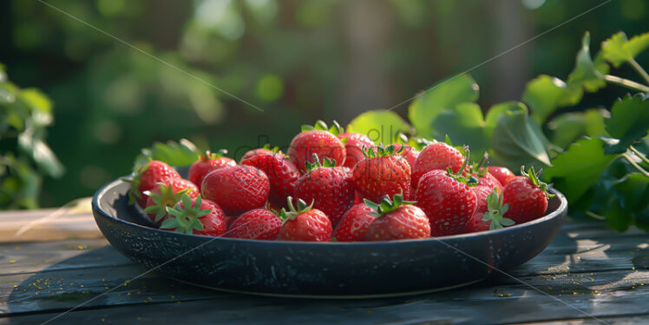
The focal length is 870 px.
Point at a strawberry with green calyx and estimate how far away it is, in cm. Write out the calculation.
Location: (447, 200)
Opposite edges: (444, 170), (450, 234)
Apparent size = √((450 - 444)² + (234 - 170)²) = 64 px
Physical size ≈ 3.8 cm
Depth = focal length × physical size / apparent size = 870 × 3.8 / 64 = 51.7 cm
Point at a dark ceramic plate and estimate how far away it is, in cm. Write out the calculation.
Location: (321, 256)
Opposite edges: (102, 232), (533, 256)
Apparent size = √((533 - 102)² + (256 - 232)²) = 432 px
Physical size ≈ 22.4 cm
Depth = focal length × physical size / apparent size = 870 × 22.4 / 432 = 45.1 cm
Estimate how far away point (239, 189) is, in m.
0.55
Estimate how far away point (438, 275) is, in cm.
45.3
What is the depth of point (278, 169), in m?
0.57
